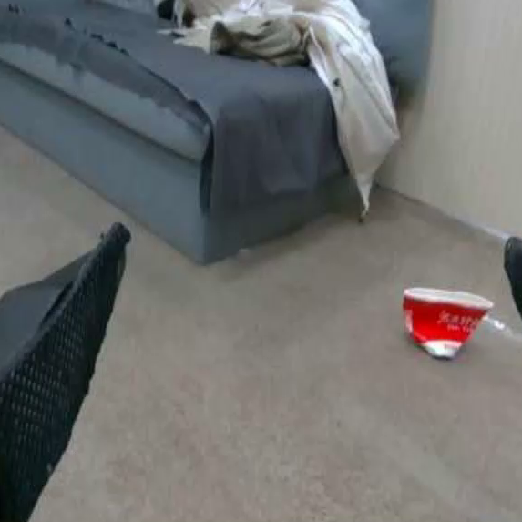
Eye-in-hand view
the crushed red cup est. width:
12.4 centimeters.
